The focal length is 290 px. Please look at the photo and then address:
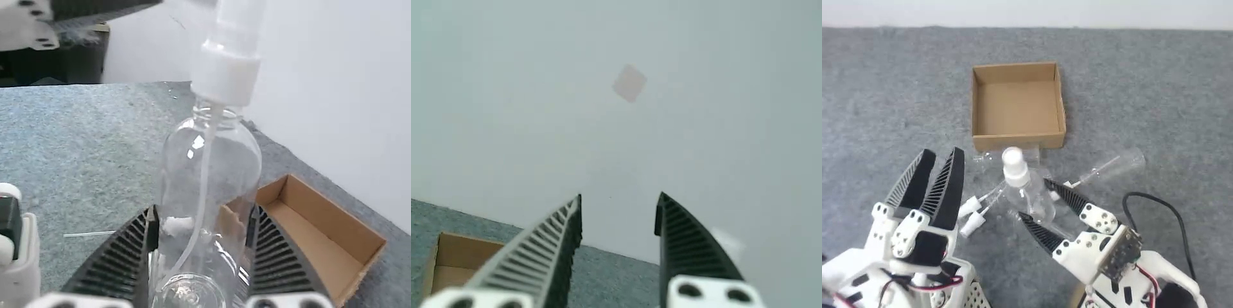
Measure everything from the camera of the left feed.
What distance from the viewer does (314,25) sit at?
566mm

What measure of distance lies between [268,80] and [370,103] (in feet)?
0.748

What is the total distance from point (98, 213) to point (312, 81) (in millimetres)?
474

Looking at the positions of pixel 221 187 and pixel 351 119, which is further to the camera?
pixel 351 119

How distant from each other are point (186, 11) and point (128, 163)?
578 mm

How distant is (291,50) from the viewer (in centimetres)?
61.3

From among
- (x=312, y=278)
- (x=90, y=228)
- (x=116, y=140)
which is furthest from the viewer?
(x=116, y=140)

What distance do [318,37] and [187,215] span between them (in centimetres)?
56.2

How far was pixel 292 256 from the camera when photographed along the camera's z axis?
95 millimetres

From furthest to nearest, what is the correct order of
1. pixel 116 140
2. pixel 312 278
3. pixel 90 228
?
pixel 116 140, pixel 90 228, pixel 312 278

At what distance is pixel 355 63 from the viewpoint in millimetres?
527

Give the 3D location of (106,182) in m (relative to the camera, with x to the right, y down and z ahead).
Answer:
(-0.140, 0.042, 0.423)

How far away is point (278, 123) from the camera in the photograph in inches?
26.68

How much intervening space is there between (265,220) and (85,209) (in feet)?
1.027

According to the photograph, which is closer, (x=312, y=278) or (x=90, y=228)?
(x=312, y=278)

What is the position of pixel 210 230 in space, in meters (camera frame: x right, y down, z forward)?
(0.003, 0.031, 0.117)

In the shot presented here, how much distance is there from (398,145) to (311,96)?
18.2cm

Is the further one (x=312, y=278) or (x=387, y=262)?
(x=387, y=262)

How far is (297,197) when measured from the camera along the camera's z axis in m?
0.495

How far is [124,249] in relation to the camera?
9.8cm

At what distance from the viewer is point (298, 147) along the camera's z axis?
653 millimetres

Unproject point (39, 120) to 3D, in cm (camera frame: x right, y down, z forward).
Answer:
(-29.2, -5.7, 52.4)

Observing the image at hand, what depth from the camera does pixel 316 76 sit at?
0.584 meters
